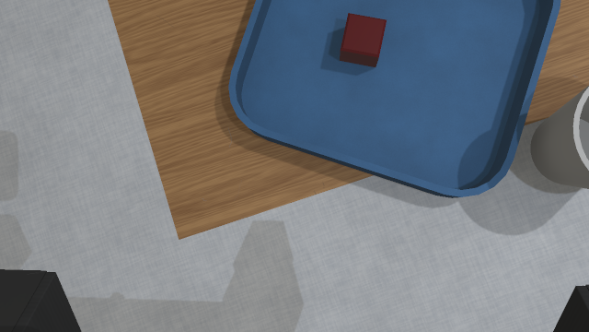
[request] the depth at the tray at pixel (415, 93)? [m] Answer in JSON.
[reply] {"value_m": 0.355}
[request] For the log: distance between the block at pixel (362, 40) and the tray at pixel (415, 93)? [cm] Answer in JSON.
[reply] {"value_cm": 5.7}
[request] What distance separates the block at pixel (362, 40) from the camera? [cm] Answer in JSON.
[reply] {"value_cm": 33.4}
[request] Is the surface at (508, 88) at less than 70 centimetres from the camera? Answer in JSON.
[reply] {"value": true}
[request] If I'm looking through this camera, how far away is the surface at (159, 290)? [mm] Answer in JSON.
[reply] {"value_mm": 360}
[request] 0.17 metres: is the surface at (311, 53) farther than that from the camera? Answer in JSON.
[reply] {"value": true}
